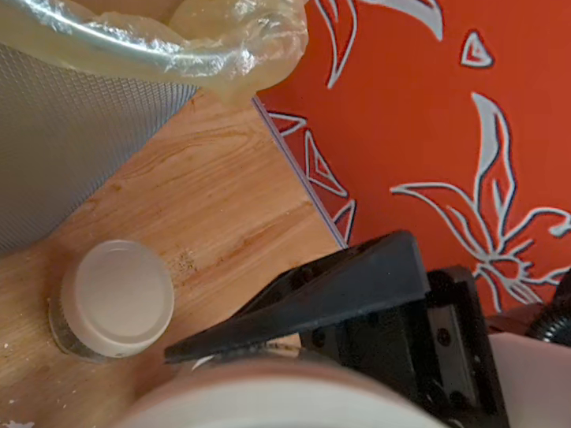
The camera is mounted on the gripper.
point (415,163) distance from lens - 28.9 in
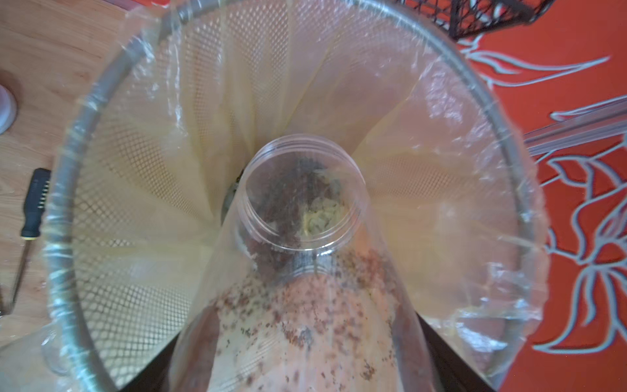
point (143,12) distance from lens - 3.9 in
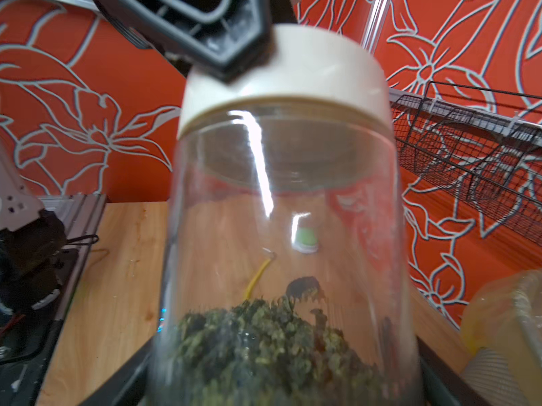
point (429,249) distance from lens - 22.0 in
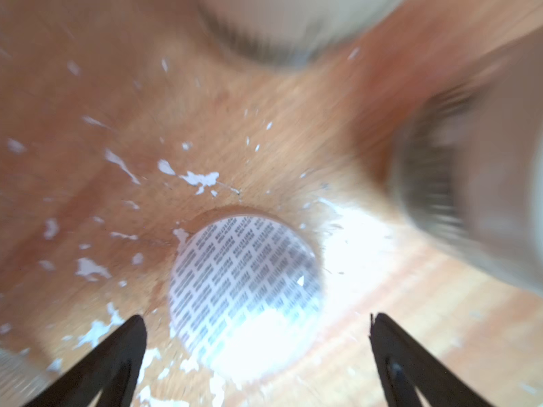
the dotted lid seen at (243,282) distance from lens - 4.8 in
